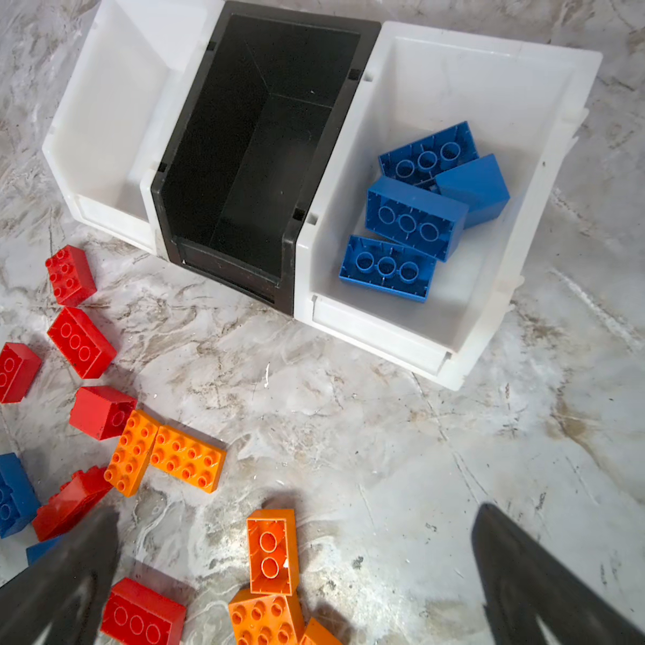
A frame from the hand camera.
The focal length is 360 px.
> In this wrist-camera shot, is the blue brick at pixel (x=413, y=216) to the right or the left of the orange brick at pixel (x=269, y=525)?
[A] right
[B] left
A
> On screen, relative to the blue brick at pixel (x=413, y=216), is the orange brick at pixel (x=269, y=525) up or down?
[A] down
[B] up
A
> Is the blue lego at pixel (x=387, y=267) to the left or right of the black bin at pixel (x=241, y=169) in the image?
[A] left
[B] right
B
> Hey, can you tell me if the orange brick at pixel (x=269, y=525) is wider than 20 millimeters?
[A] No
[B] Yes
B
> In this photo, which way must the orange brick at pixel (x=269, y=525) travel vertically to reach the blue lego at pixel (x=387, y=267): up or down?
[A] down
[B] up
B
